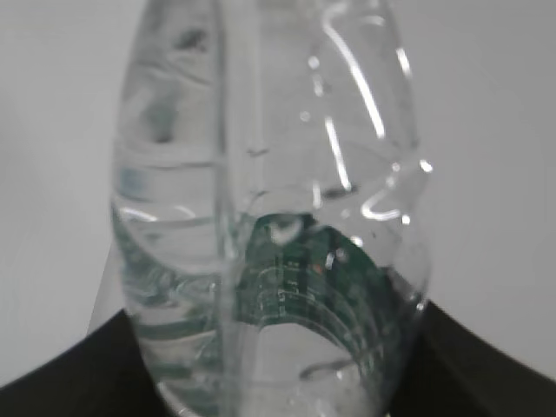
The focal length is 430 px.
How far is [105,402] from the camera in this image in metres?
0.064

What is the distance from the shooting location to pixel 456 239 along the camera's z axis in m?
0.231

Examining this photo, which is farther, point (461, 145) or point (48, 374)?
point (461, 145)

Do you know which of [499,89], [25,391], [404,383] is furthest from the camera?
[499,89]

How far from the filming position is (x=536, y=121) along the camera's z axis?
8.41 inches

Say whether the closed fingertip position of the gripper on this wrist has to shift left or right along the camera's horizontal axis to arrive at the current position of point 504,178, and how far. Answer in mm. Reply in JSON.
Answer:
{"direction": "right", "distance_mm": 116}

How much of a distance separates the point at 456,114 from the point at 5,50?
31.0 centimetres

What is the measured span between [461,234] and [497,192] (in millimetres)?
28

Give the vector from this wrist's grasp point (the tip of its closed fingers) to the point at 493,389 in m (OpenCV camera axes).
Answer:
(0.033, 0.004, -0.057)

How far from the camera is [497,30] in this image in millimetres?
217

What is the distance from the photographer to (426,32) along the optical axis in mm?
227

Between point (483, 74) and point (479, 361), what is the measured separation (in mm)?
185

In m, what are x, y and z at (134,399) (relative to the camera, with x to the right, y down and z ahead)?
(-0.026, 0.036, 0.076)

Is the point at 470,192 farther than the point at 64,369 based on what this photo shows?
Yes

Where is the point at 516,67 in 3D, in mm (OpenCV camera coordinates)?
(118, -63, 215)

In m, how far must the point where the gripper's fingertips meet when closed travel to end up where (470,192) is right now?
0.149

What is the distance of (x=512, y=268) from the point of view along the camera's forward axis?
222 millimetres

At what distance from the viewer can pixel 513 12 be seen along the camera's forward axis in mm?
215

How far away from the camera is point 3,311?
1.106 feet

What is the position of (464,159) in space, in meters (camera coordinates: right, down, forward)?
(0.097, -0.018, 0.226)

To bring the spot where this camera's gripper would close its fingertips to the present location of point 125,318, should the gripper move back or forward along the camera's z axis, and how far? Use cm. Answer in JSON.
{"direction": "back", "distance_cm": 3.2}

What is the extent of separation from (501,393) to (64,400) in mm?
64

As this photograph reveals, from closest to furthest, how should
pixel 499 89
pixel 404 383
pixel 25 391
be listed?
pixel 25 391 → pixel 404 383 → pixel 499 89

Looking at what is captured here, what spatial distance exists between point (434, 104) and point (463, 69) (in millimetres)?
22

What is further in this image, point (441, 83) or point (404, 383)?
point (441, 83)

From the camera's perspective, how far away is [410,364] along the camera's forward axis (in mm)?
87

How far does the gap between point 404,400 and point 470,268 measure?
157 mm
